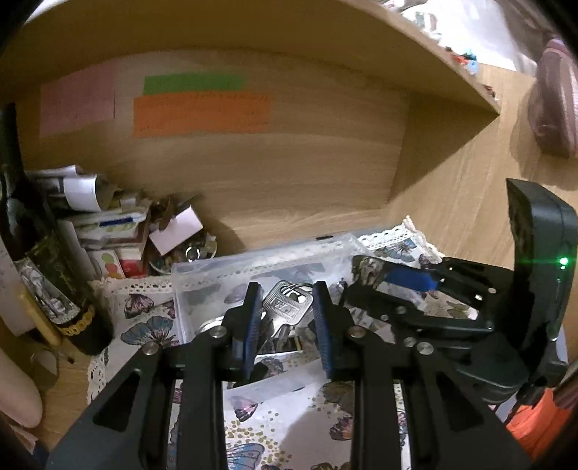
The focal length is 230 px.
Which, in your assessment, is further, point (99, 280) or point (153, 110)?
point (153, 110)

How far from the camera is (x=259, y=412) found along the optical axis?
17.4 cm

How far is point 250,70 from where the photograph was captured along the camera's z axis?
0.264 metres

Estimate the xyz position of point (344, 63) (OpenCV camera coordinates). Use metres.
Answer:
(0.087, -0.266, 0.271)

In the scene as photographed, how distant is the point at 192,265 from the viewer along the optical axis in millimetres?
249

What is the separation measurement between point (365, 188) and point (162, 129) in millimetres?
415

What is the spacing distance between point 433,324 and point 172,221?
0.299 m

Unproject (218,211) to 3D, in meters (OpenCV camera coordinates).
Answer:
(-0.119, -0.039, 0.370)

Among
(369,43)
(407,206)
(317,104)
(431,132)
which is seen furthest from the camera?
(407,206)

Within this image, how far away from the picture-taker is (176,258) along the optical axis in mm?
287

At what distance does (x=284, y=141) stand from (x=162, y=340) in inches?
13.41

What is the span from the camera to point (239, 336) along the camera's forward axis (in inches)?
3.13

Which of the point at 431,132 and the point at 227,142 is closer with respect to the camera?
the point at 227,142

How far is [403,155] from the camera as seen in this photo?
45.5 cm

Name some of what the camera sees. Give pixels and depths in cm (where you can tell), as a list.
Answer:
- butterfly-print cloth (288, 418): 17.2 cm
- dark wine bottle (26, 252)
- clear plastic box (200, 270)
- silver key (288, 305)

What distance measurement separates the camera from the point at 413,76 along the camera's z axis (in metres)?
0.236

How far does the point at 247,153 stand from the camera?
13.30 inches

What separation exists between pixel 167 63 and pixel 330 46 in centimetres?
21.6
